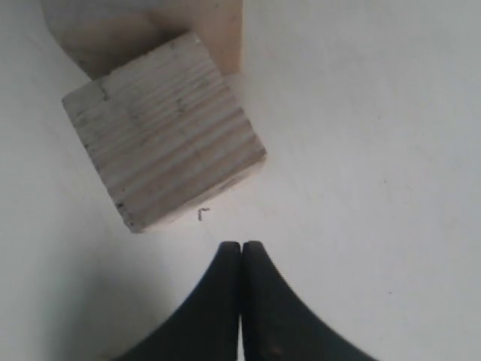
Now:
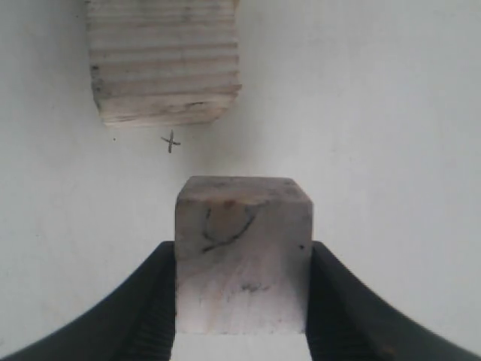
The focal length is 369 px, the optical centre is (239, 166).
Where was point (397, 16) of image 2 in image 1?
[439, 13]
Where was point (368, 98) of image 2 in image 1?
[422, 117]
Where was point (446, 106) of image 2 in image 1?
out of view
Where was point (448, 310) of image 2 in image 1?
out of view
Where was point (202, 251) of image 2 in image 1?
out of view
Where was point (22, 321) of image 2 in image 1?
out of view
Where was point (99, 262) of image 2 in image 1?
hidden
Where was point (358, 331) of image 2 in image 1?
on the gripper
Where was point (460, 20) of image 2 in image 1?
out of view
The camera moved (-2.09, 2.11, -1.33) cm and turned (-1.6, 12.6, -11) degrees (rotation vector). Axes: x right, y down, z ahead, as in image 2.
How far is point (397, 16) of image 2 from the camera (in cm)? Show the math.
In image 1: (439, 13)
Lens distortion: small
Corrected for the turn = (439, 13) rotated by (1.6, -12.6, 11) degrees = (369, 46)
Disparity in y = 46 - 16 = 30 px
Pixels from centre = 46 - 166 = -120 px
Depth = (focal length * move down - pixels from centre * move ahead) / disparity = (369 * 2.11 - (-120) * (-1.33)) / 30 = (778.59 - 159.6) / 30 = 618.99 / 30 = 20.6 cm
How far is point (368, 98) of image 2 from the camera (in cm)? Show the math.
In image 1: (422, 117)
Lens distortion: small
Corrected for the turn = (422, 117) rotated by (1.6, -12.6, 11) degrees = (337, 137)
Disparity in y = 137 - 98 = 39 px
Pixels from centre = 137 - 166 = -29 px
Depth = (focal length * move down - pixels from centre * move ahead) / disparity = (369 * 2.11 - (-29) * (-1.33)) / 39 = (778.59 - 38.57) / 39 = 740.02 / 39 = 19.0 cm
